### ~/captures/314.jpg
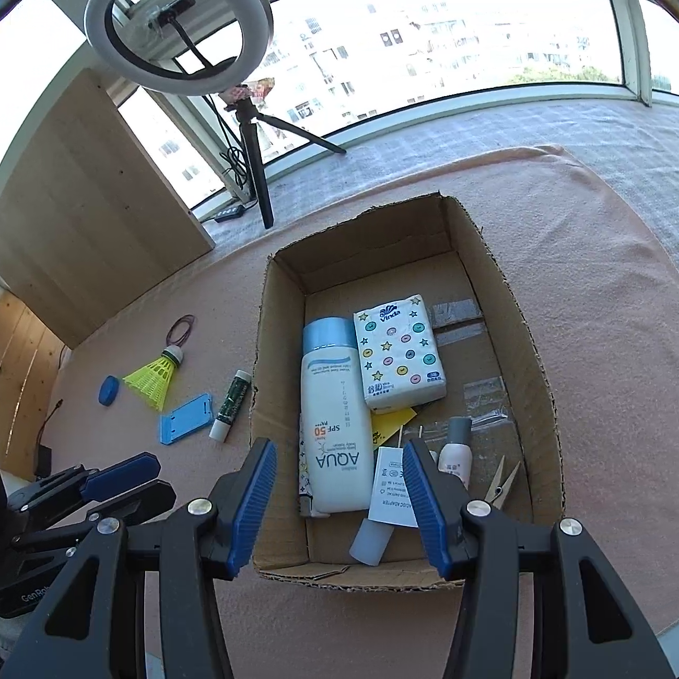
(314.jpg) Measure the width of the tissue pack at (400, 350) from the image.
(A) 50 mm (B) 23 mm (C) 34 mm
(A) 50 mm
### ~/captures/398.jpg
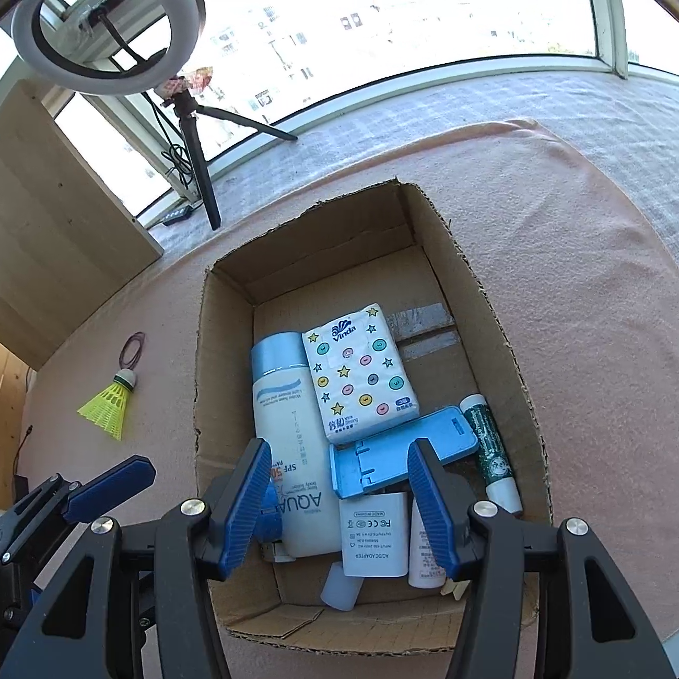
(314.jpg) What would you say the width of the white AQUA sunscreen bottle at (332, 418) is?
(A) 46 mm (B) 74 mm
(A) 46 mm
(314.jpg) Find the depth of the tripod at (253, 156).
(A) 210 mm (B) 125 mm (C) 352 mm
(C) 352 mm
